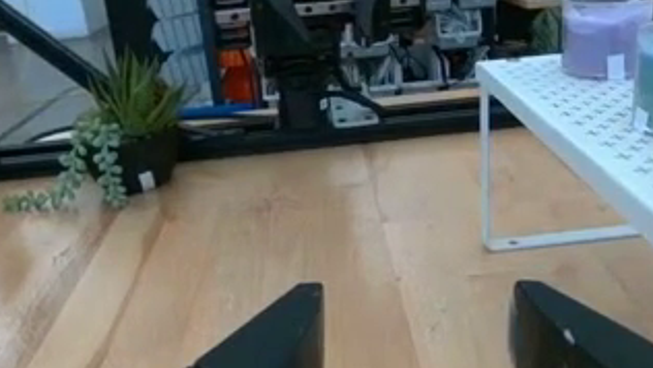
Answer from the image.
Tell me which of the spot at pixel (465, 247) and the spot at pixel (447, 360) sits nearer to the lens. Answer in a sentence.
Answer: The spot at pixel (447, 360) is the nearer one.
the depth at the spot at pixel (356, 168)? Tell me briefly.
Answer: 0.666 m from the camera.
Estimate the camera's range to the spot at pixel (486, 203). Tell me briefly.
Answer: 0.475 m.
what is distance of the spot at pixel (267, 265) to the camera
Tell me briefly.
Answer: Somewhere near 0.498 m.
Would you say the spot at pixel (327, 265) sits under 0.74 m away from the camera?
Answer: yes
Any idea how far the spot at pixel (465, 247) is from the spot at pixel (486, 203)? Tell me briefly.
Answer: About 0.039 m apart.
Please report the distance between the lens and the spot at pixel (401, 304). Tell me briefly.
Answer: Depth: 0.429 m.
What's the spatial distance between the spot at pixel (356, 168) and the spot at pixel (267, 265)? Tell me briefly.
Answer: Roughly 0.199 m in a straight line.
